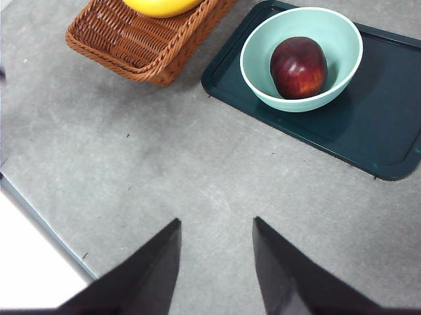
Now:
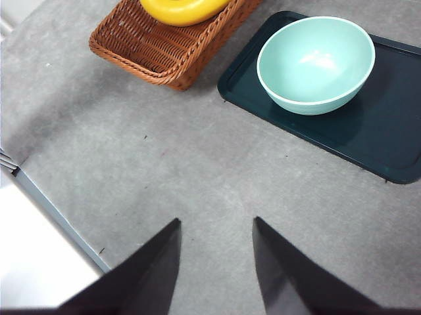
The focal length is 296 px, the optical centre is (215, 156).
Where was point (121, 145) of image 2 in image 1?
[103, 144]
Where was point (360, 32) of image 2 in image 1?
[347, 23]
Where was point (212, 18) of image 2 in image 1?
[194, 9]
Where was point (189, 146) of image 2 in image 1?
[173, 145]
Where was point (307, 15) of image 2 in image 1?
[294, 4]
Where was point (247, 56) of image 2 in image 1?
[231, 48]
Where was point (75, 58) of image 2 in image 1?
[54, 53]
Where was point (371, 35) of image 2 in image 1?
[358, 25]
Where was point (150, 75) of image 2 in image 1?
[130, 70]
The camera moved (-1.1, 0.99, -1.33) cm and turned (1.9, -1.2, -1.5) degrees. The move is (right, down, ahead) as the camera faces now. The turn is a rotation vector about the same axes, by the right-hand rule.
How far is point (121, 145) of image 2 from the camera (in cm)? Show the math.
In image 1: (103, 144)
Lens distortion: small
Corrected for the turn = (103, 144) rotated by (-1.9, 1.2, 1.5) degrees = (110, 151)
Disparity in x = 110 − 121 = -11 px
Pixels from centre = 110 − 215 = -105 px
Depth = (focal length × move right − pixels from centre × move ahead) ÷ disparity = (296 × (-1.1) − (-105) × (-1.33)) ÷ (-11) = (-325.6 − 139.65) ÷ (-11) = -465.25 ÷ (-11) = 42.3 cm
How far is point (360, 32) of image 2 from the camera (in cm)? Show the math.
In image 1: (347, 23)
Lens distortion: small
Corrected for the turn = (347, 23) rotated by (-1.9, 1.2, 1.5) degrees = (356, 37)
Disparity in y = 37 − 32 = 5 px, too small to triangulate
Depth ≈ 31.5 cm
